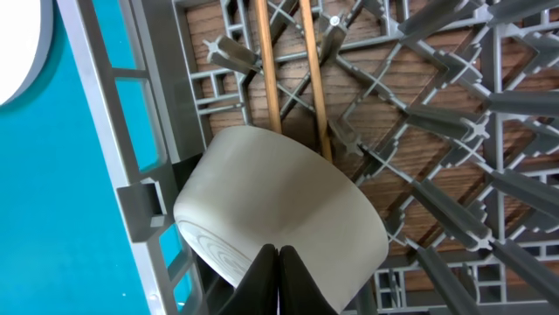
Query: Point to a pale bowl.
Result: (288, 206)
Query: Locate a grey rack and estimate the distance from the camera (mm).
Result: (437, 131), 148 millimeters
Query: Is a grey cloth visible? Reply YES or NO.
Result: NO
Query: Compute the norm of the vector from point (44, 216) to point (178, 134).
Result: Estimated: 190 millimeters.
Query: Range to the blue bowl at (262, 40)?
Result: I don't see a blue bowl.
Query: If you measured straight from point (345, 167) to point (300, 104) with a ruler, what would you get?
Result: It comes to 58 millimeters.
